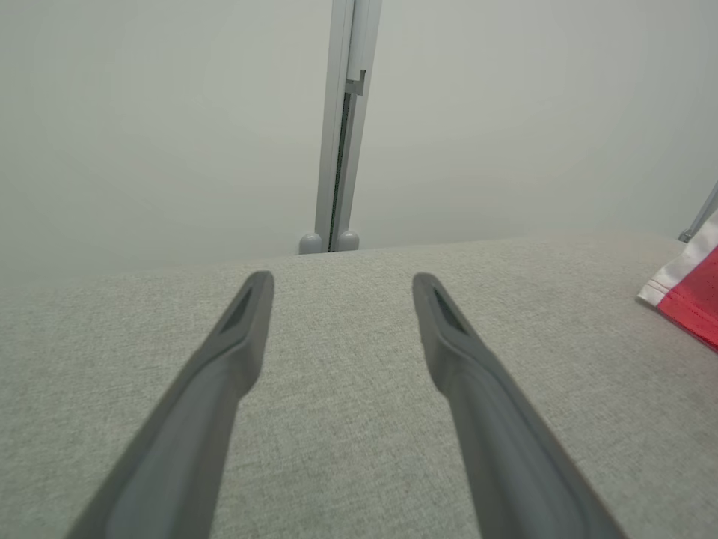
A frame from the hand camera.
farther from camera: point <623, 201> or point <86, 376>? -> point <623, 201>
does point <246, 433> exceed 30 centimetres in distance from the camera
Write 1 for yes and 0 for no. -> 0
Give the depth of point <343, 299> relative to the camera. (in cm) Digits only. -> 25.9
Report the depth value at point <31, 409>. (in cm) Digits only. -> 16.3
Please estimate how far point <129, 379> lies from point <265, 502>. (in cm) Digits only. -> 9.7
What distance separates point <265, 502> from the camera in cm? Digits only. -> 14.1
Report the depth value at point <129, 379>. (in cm) Digits only. -> 18.4
